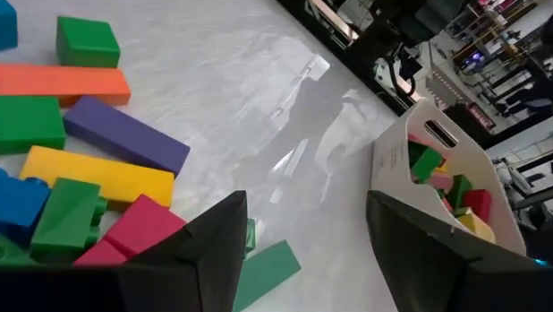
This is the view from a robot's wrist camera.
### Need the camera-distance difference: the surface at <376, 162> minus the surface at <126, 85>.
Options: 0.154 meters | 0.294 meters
0.154 meters

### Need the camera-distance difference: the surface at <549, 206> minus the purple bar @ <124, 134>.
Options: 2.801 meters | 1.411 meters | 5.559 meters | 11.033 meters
2.801 meters

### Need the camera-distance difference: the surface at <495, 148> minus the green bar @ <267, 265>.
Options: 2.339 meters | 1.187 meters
2.339 meters

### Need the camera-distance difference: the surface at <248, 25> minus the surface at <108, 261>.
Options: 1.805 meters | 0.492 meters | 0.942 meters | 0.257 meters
0.257 meters

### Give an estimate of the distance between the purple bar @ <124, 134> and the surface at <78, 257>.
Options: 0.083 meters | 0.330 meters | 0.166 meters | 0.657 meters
0.083 meters

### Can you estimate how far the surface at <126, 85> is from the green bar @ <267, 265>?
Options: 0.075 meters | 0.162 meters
0.162 meters

